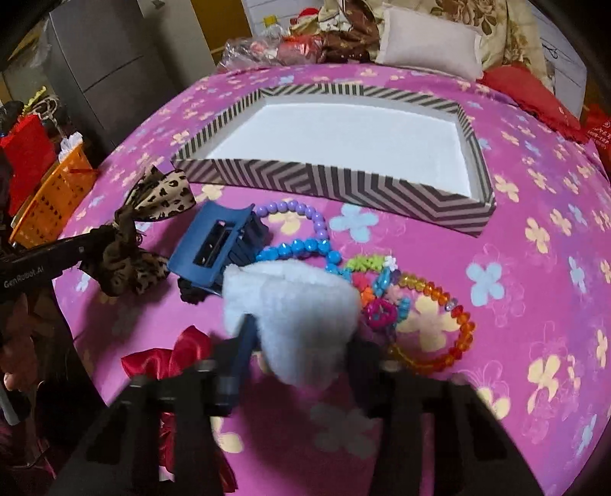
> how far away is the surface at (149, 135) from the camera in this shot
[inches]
18.6
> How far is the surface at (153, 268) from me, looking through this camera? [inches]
6.7
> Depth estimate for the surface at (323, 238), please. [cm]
16.9
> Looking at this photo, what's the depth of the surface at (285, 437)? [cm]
10.8
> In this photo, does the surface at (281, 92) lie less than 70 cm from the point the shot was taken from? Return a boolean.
true
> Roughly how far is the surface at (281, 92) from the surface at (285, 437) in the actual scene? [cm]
44.5
